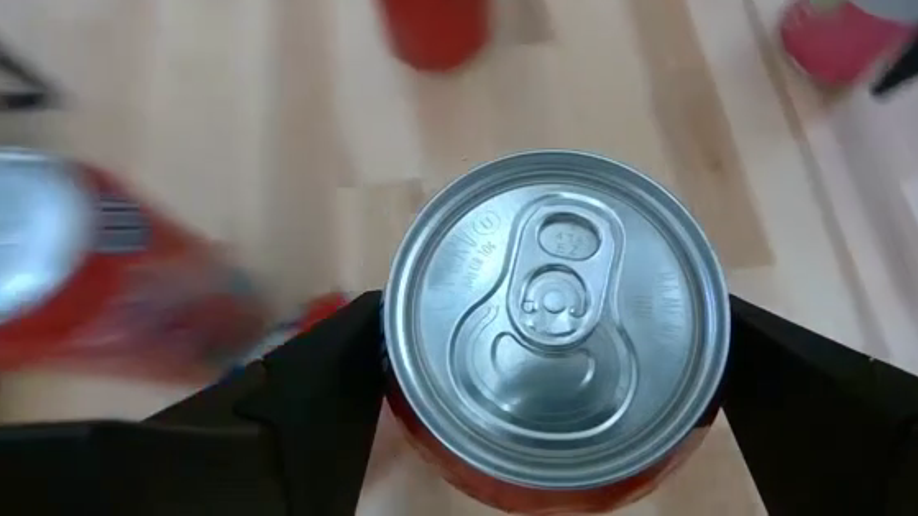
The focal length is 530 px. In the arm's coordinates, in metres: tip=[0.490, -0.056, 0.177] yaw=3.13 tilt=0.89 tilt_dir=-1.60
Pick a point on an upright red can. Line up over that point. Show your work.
Upright red can: pixel (555, 319)
Going straight down, the gripper lands at: (548, 318)
Offset right in the picture: about -0.001 m
Offset up in the picture: about -0.008 m
Picture right, in the arm's axes = (cos(yaw), sin(yaw)) = (cos(3.13), sin(3.13)) = (-1.000, 0.012)
Picture up, in the arm's axes = (-sin(yaw), cos(yaw)) = (-0.012, -1.000)
Move = offset right * picture right + offset up * picture up = -0.001 * (-1.000, 0.012) + (-0.008) * (-0.012, -1.000) = (0.001, 0.008) m
New position = tip + move = (0.490, -0.056) + (0.001, 0.008) = (0.491, -0.048) m
Length of the move = sqrt(0.001^2 + 0.008^2) = 0.008 m
Lined up before the move (within 0.02 m)? 0.008 < 0.02, so yes
